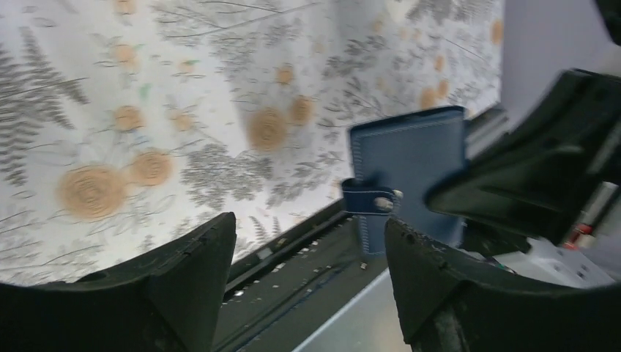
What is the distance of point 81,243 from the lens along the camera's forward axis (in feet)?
0.728

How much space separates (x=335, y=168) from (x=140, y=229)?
0.205 metres

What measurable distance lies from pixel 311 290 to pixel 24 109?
1.021 feet

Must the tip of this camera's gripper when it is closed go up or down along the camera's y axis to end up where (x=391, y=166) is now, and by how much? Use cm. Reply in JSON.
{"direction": "up", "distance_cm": 2.7}

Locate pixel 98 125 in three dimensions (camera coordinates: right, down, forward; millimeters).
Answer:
(-146, -37, 214)

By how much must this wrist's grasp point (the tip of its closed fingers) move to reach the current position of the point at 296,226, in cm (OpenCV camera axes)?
(-1.4, 3.4, 19.9)

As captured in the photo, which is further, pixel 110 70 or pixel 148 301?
pixel 110 70

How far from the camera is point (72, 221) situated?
0.708 ft

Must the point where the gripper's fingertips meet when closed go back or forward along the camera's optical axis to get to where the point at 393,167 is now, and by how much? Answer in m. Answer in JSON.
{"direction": "forward", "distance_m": 0.051}

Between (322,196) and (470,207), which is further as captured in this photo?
(322,196)

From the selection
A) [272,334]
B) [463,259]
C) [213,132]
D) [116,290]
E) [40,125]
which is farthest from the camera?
[272,334]

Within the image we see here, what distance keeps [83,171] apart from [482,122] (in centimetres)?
60.0

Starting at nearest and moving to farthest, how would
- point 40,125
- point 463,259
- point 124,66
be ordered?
point 463,259, point 40,125, point 124,66

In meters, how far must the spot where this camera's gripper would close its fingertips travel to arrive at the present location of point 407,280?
0.055

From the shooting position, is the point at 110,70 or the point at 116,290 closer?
the point at 116,290

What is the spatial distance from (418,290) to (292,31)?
0.262 metres

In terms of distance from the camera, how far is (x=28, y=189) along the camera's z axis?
19.8 cm

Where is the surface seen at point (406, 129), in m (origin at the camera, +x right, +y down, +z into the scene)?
(0.056, -0.030, 0.187)

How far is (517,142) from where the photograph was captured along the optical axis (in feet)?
0.664

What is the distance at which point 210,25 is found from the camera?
24.5 cm

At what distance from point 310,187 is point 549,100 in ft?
0.722

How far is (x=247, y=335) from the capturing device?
0.331m

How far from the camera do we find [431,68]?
435 mm

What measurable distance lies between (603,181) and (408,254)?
0.153m

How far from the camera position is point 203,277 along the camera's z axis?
4.19 inches

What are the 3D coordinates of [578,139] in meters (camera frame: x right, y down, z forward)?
(0.153, -0.023, 0.179)

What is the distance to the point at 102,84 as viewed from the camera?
0.690 ft
